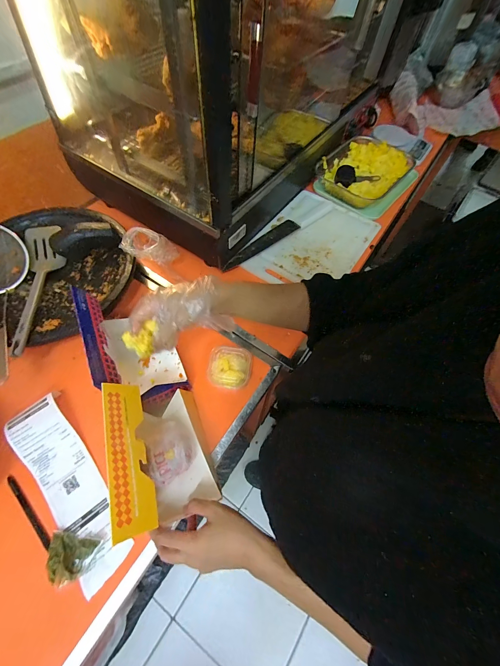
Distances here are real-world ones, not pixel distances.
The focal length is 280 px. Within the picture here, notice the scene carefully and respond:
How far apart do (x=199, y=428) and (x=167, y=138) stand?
1.832ft

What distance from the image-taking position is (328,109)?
1.123 meters

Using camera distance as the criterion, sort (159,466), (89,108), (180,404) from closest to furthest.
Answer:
(159,466)
(180,404)
(89,108)

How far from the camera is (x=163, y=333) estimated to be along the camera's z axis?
36.7 centimetres

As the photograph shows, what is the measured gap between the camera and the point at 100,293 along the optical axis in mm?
556

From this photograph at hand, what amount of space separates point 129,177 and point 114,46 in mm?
205

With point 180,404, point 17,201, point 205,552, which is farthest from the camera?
point 17,201

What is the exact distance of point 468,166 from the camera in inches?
82.25

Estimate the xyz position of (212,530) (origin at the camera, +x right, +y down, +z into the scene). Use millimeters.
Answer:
(-47, 245, 343)

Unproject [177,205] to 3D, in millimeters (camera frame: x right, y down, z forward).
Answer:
(-146, -257, 558)

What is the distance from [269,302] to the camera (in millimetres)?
417

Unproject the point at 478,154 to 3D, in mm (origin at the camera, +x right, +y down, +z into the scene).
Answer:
(1694, -1325, 2052)

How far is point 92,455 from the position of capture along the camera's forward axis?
0.454 meters

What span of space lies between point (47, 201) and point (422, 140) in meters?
1.139

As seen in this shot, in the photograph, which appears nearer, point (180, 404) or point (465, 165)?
point (180, 404)

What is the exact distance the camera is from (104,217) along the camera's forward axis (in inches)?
24.77

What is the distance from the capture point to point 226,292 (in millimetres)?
376

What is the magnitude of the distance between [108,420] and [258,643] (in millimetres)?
1250

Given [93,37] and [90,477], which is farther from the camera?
[93,37]

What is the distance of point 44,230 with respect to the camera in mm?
595

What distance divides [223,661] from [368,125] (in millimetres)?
1870

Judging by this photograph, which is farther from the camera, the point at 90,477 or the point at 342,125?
the point at 342,125

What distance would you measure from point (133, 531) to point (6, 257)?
23.62 inches
